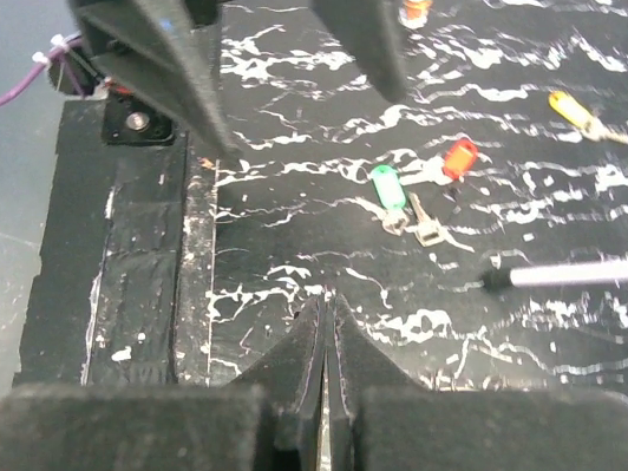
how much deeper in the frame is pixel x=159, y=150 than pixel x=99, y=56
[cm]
27.1

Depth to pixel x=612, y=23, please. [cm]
54.2

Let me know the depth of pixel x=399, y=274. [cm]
40.7

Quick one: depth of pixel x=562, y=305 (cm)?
39.8

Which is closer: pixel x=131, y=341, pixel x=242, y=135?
pixel x=131, y=341

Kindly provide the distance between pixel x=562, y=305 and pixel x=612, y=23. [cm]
37.5

